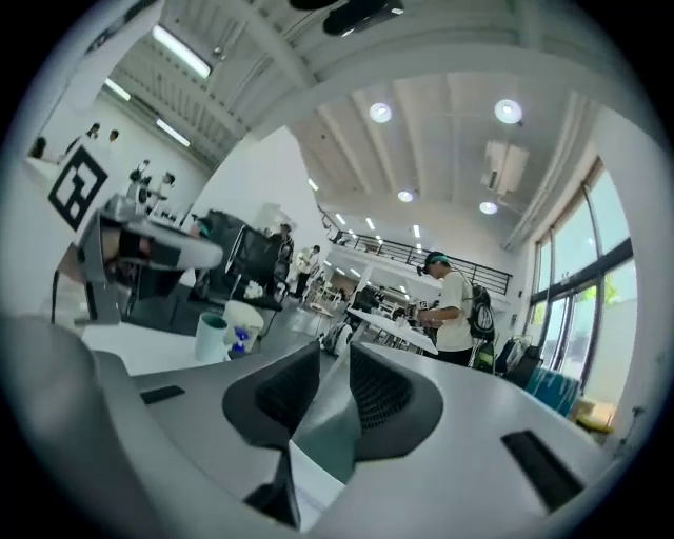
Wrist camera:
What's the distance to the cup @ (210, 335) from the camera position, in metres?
0.31 m

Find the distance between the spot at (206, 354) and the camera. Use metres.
0.31 m

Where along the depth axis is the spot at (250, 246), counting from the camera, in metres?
1.41 m

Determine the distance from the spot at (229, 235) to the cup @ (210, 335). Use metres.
1.93 m

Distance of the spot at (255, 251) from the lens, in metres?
1.46 m

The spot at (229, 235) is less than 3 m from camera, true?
Yes

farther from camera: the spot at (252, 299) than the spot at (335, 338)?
No

